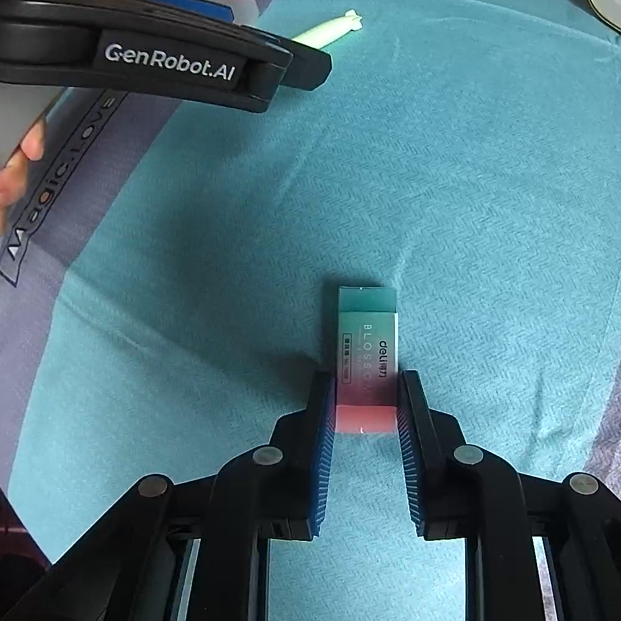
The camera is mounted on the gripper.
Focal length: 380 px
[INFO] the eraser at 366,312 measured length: 4.8 centimeters.
